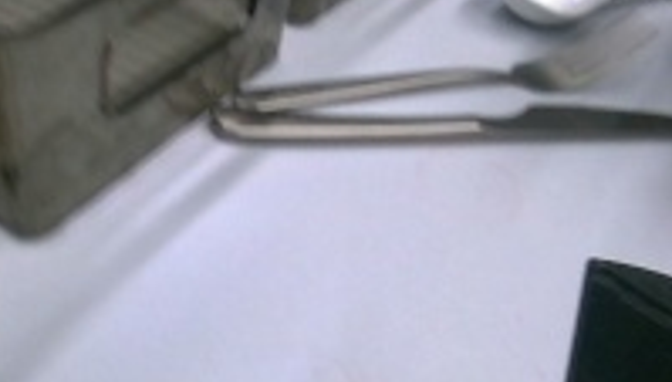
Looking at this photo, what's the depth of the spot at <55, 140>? About 208 mm from the camera.
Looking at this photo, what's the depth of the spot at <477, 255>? About 264 mm from the camera.
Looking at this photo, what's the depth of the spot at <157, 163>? About 263 mm from the camera.
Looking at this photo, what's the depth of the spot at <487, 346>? About 235 mm from the camera.
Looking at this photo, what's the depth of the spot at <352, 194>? About 274 mm from the camera.
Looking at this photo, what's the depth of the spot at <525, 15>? About 380 mm from the camera.
